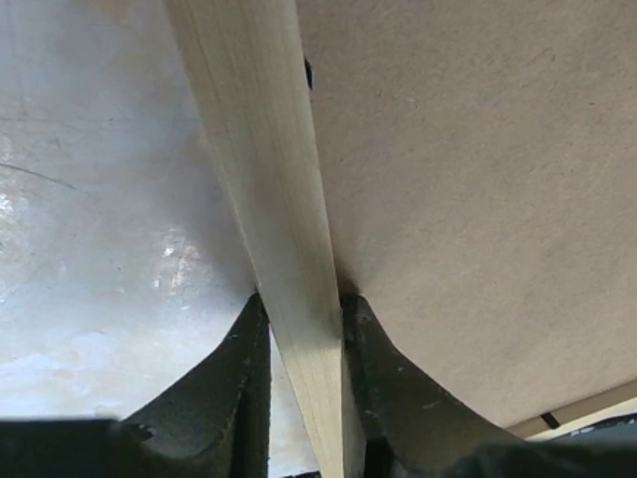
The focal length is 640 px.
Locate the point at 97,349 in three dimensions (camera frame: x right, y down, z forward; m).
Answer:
(-0.050, 0.025, 0.144)

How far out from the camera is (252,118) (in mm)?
99

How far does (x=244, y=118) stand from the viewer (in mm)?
99

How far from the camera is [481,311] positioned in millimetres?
176

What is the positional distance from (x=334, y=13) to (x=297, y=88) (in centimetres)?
1.2

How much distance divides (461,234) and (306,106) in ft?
0.194

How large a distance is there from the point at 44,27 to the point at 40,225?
0.129ft

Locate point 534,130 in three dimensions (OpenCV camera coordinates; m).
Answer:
(0.042, -0.021, 0.123)

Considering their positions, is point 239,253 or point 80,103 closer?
point 80,103

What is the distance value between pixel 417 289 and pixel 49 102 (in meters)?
0.097

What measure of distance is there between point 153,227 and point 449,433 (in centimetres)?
6.8

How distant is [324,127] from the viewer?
4.27 inches

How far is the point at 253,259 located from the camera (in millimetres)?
125

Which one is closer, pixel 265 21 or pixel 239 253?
pixel 265 21

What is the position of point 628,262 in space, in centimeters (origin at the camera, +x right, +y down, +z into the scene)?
(8.7, 0.7, 17.9)

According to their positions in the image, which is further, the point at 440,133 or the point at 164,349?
the point at 164,349

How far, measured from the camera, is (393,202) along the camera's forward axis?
0.423 feet

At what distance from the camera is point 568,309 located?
192mm

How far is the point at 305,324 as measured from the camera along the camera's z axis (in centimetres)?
14.7

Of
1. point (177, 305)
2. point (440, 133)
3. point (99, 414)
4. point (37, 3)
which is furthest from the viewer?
point (99, 414)

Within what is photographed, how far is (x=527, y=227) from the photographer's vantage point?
0.492 ft

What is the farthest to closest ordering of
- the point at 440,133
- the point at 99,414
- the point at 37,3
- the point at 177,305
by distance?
the point at 99,414, the point at 177,305, the point at 440,133, the point at 37,3
